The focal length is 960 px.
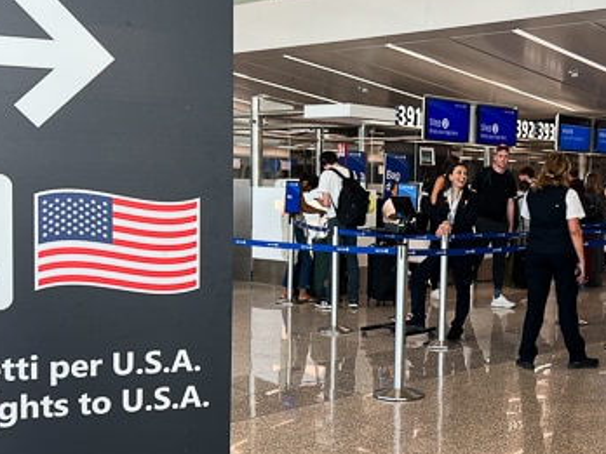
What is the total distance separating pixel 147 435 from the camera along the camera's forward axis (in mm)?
2025

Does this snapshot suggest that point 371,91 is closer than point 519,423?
No

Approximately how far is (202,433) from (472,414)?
4294 mm

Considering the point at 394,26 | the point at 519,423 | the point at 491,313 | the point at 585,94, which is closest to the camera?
the point at 519,423

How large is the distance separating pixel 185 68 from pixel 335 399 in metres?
4.81

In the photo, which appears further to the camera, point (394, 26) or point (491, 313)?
point (394, 26)

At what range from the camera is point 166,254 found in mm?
2018

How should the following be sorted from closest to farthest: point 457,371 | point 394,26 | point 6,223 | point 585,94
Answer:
1. point 6,223
2. point 457,371
3. point 394,26
4. point 585,94

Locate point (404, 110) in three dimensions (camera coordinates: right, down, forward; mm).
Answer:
(1761, -2008, 16578)

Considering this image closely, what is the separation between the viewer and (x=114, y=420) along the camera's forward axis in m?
2.00

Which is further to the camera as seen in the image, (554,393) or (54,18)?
(554,393)

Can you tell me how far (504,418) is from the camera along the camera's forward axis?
5.98 metres

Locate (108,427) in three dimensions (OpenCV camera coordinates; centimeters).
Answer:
(-39, 41, 200)

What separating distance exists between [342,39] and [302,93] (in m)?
7.20

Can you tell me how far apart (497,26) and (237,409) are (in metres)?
7.70

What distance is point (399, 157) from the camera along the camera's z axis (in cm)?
2026

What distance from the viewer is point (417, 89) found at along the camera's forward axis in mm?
19108

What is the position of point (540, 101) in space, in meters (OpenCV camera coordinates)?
(4.97, -2.63, 19.84)

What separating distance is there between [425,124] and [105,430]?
11.3 m

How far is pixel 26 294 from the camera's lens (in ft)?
6.33

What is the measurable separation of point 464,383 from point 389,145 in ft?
48.6

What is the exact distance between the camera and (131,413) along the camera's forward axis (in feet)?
6.58

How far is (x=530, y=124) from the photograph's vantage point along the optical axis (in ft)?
67.0
